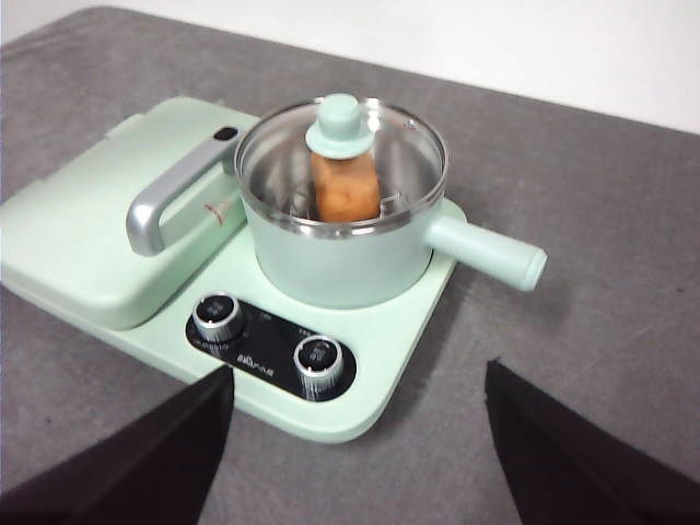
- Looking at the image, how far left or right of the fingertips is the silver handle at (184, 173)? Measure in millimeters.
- 135 mm to the left
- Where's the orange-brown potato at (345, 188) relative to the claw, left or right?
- left
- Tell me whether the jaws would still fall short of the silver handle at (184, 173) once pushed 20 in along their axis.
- nope
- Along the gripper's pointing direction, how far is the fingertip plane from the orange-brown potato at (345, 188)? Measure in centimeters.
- approximately 25 cm
